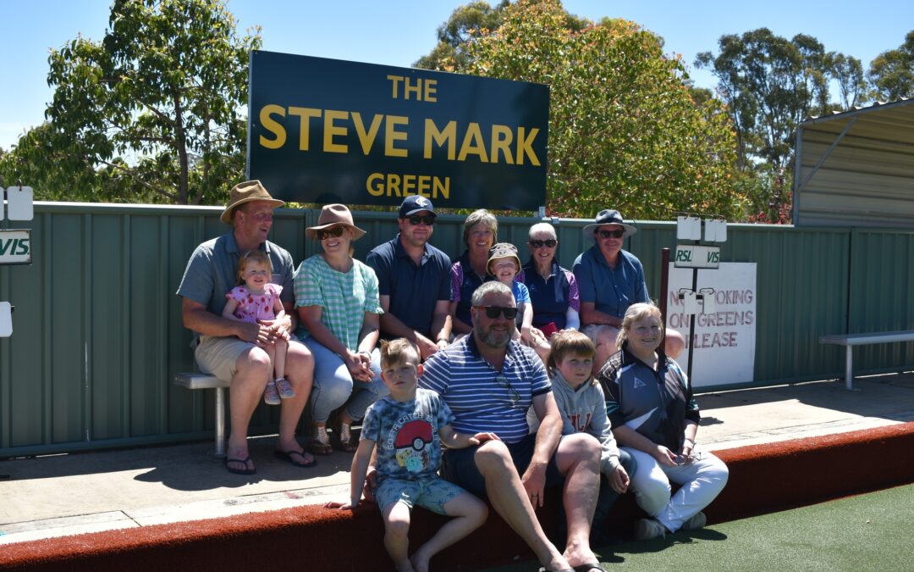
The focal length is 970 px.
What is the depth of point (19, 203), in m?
5.504
